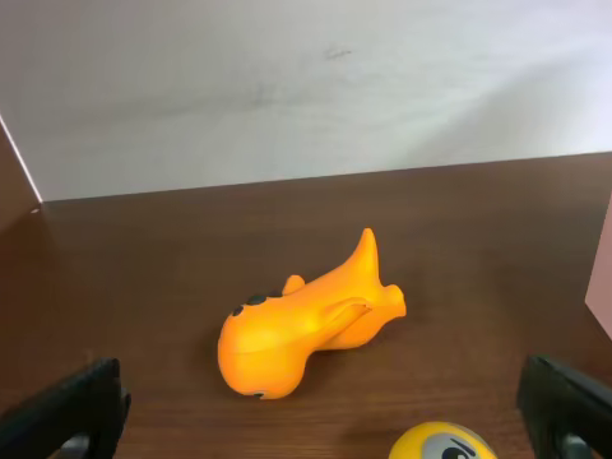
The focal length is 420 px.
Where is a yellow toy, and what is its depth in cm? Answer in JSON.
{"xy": [329, 313], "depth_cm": 28.3}
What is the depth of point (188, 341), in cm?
35.6
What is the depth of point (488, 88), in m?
0.547
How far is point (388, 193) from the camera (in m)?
0.551
